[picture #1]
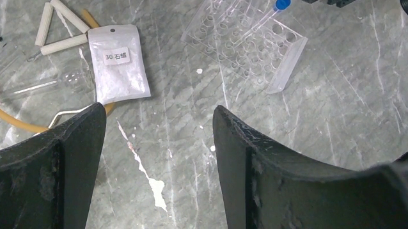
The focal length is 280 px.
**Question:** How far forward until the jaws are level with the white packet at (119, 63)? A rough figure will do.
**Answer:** about 131 millimetres

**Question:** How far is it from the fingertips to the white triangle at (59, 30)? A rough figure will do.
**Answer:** about 239 millimetres

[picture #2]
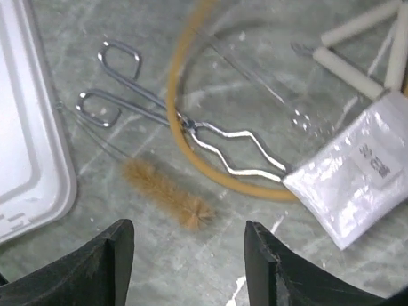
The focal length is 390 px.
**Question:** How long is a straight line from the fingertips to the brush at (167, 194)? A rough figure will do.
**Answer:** about 161 millimetres

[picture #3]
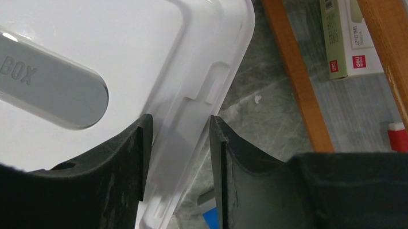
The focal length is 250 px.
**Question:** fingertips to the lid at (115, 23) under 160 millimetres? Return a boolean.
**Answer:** true

